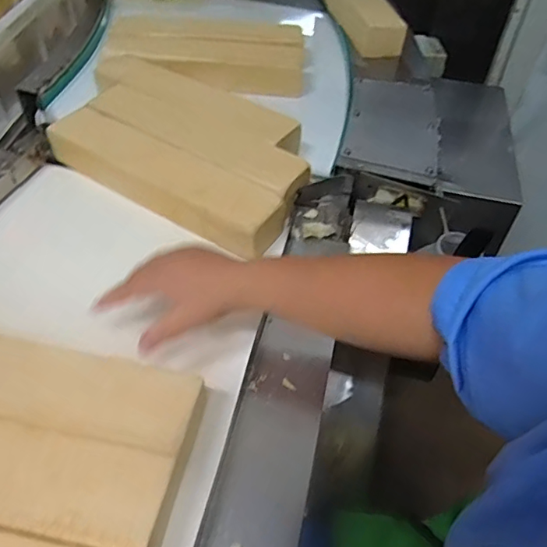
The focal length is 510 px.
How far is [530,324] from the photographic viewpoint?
1.100ft

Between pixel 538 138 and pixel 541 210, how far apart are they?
206 millimetres

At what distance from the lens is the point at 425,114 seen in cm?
84.1

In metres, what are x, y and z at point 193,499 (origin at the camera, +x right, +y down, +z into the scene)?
(-0.071, 0.202, 0.453)

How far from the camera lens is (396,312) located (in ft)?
1.45

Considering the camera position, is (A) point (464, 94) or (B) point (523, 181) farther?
(B) point (523, 181)

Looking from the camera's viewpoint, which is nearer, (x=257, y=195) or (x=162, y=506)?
(x=162, y=506)

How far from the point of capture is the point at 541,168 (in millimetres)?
1202

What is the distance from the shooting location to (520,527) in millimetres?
279

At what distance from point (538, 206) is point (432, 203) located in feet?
2.25

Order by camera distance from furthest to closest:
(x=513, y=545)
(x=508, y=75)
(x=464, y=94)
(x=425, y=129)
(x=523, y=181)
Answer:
(x=523, y=181) > (x=508, y=75) > (x=464, y=94) > (x=425, y=129) > (x=513, y=545)

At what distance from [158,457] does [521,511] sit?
10.47 inches

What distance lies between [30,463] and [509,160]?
84.0cm

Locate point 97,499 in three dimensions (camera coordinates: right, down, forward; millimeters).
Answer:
(-136, 174, 391)

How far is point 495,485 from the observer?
321 millimetres

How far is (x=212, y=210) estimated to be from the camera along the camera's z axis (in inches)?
24.79

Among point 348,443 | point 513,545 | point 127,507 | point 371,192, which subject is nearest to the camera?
point 513,545

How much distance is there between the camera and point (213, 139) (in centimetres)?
71.5

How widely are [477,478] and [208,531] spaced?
33.4 centimetres

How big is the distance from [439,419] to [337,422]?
0.12 metres

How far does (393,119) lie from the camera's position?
32.23 inches

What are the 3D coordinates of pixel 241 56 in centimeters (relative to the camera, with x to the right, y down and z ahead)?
(-5.7, -37.9, 88.6)

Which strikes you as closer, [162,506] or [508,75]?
[162,506]
